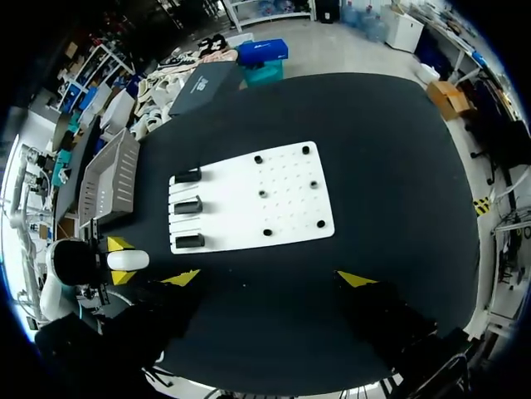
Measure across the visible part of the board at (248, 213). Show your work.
Actual size ≈ 16.2 cm
Edges: (238, 155), (254, 248)
Size in pixels = sqrt((254 - 238)^2 + (248 - 155)^2) = 94 px
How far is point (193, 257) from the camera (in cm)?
29.7
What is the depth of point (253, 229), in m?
0.273
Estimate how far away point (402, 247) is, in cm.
22.3
